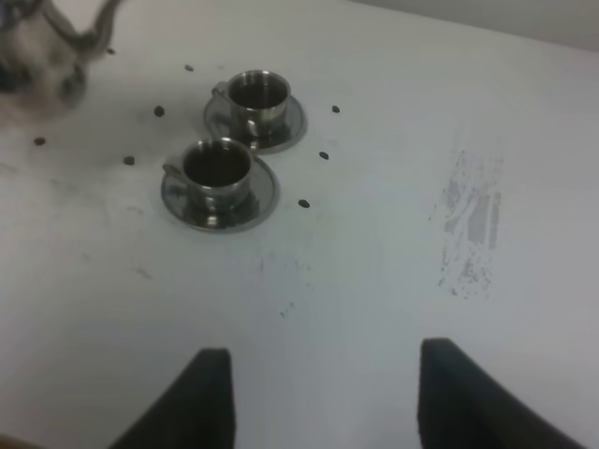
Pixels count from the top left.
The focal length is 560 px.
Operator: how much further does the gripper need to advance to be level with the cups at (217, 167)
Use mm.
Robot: 353 mm ahead.
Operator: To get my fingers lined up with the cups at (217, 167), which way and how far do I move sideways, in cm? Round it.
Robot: Close to 7 cm to the left.
